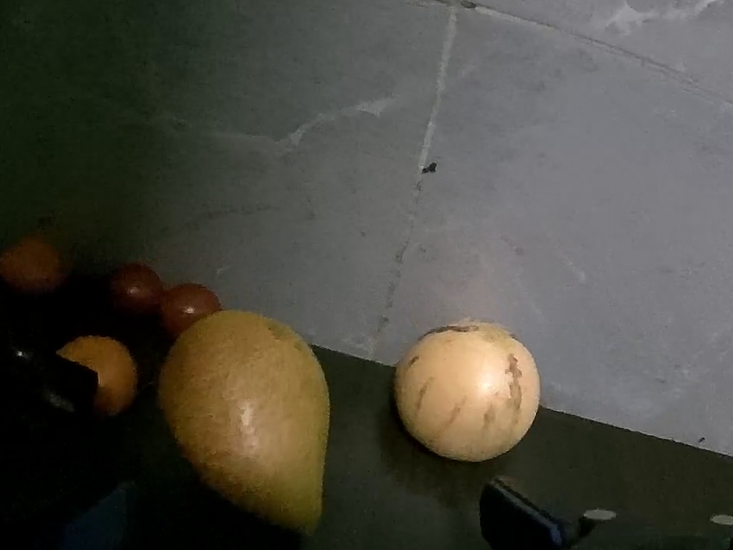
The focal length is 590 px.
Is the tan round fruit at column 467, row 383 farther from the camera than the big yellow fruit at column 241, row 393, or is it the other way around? The more distant is the tan round fruit.
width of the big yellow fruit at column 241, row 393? 0.046 m
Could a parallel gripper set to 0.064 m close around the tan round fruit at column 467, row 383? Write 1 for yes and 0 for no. 1
